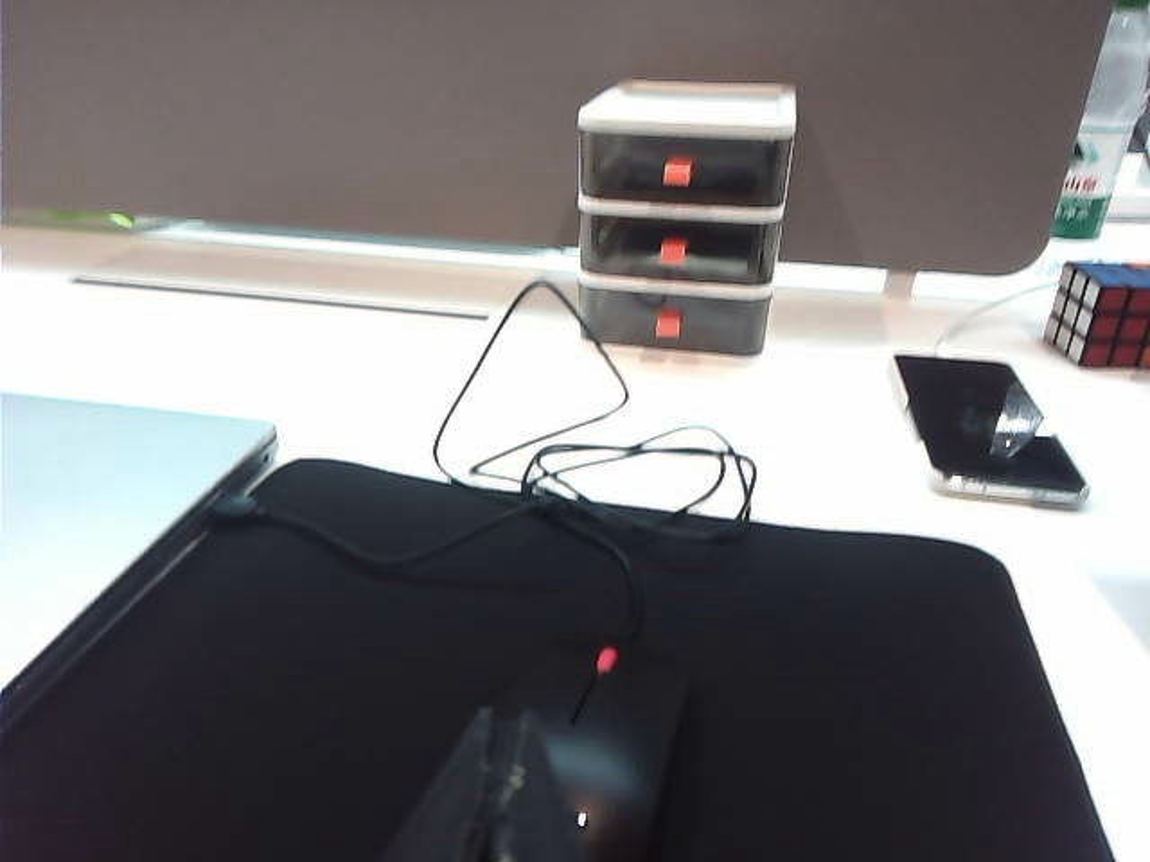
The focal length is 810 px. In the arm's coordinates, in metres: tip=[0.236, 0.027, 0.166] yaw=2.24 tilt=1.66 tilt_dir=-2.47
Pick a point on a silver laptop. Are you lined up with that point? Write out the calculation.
Silver laptop: pixel (110, 489)
Where the gripper would land, going straight down: below the image
Offset right in the image ≈ -0.215 m
Offset up in the image ≈ 0.255 m
Image right, in the arm's axes = (cos(yaw), sin(yaw)) = (cos(2.24), sin(2.24)) = (-0.620, 0.784)
Image up, in the arm's axes = (-sin(yaw), cos(yaw)) = (-0.784, -0.620)
Move = offset right * image right + offset up * image up = -0.215 * (-0.620, 0.784) + 0.255 * (-0.784, -0.620) = (-0.067, -0.327) m
Target = tip + move = (0.236, 0.027) + (-0.067, -0.327) = (0.169, -0.300) m
Distance to move = sqrt((-0.067)^2 + (-0.327)^2) = 0.334 m
Lined up (within 0.02 m)? 0.334 >= 0.02, so no
